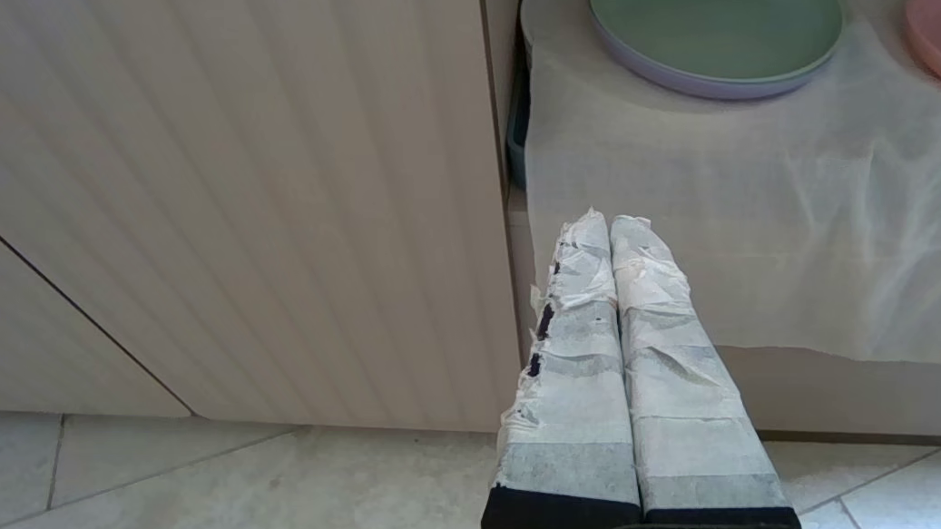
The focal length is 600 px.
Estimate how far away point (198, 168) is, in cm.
39.3
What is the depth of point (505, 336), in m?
0.54
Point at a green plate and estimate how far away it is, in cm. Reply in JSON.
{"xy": [713, 4], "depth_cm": 50.0}
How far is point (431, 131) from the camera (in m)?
0.36
